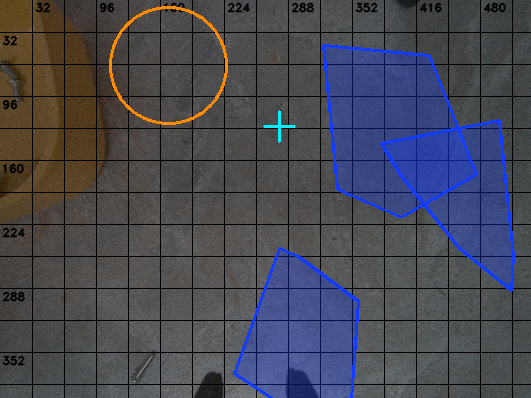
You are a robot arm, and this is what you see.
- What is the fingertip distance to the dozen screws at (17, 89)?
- about 0.294 meters
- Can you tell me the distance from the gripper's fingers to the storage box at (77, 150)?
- about 0.183 meters
